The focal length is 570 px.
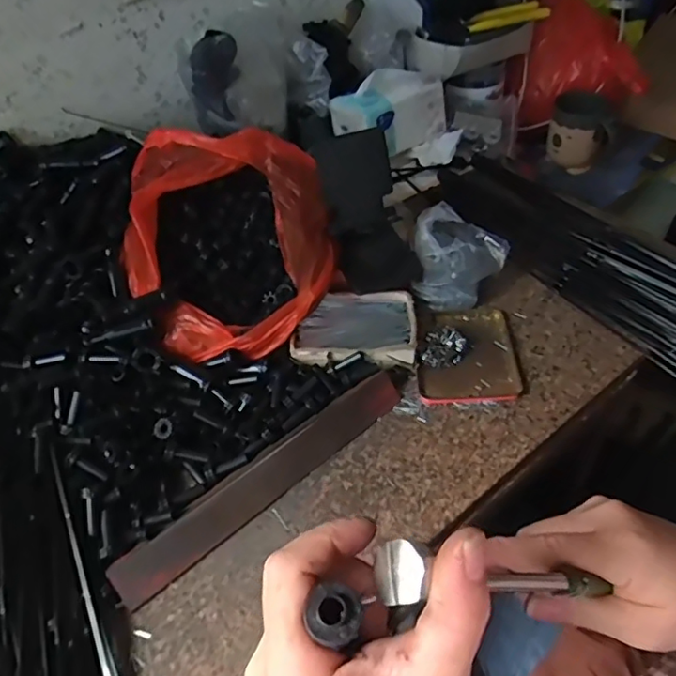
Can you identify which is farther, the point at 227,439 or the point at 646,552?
the point at 227,439

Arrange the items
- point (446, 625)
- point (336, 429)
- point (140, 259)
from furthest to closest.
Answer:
point (140, 259) → point (336, 429) → point (446, 625)

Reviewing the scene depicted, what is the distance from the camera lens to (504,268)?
668 mm

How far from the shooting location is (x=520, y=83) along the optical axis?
2.945ft

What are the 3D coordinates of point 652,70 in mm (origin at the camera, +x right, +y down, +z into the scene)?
(564, -478, 980)

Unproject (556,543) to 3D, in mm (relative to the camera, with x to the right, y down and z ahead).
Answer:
(99, 92, 257)

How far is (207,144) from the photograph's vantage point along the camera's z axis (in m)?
0.590

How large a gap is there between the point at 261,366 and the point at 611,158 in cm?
68.5

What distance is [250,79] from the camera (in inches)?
28.57

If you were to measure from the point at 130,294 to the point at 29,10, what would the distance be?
0.363 metres

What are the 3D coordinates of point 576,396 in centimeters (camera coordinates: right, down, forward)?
(23.1, 5.7, 54.6)

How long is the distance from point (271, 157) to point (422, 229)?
0.619ft

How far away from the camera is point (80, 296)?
1.799 feet

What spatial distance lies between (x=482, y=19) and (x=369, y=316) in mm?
531

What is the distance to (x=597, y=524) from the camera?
10.49 inches

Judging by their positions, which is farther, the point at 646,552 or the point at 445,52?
the point at 445,52

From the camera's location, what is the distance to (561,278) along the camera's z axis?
64.5 centimetres

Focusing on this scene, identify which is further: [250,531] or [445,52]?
[445,52]

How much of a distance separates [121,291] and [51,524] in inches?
9.04

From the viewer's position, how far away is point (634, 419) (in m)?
1.128

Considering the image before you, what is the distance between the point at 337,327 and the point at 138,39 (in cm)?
47.3

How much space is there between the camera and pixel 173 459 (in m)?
0.516

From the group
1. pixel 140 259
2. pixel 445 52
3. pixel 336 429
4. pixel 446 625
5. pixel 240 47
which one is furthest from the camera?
pixel 445 52
